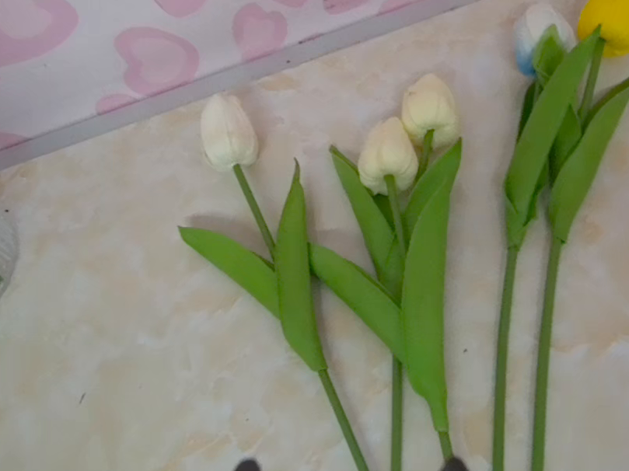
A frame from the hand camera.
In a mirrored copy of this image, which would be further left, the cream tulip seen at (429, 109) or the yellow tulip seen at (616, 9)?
the yellow tulip

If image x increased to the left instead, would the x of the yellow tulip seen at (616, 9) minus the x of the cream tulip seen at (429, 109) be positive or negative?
negative

